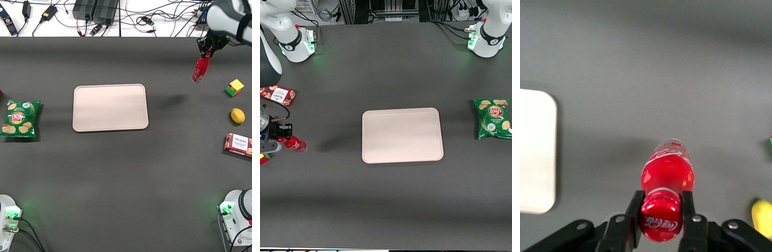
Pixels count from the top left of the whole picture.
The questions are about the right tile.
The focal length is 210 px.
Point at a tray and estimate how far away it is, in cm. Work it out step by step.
Location: (525, 152)
Opposite edges: (527, 90), (527, 213)
Size in the image = 213 - 90 = 123 px
Physical size ≈ 25.5 cm
Depth = focal length × physical size / size in the image = 210 × 25.5 / 123 = 43.5 cm
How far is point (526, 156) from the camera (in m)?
0.413
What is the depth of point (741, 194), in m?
0.443
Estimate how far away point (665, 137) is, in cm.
41.8
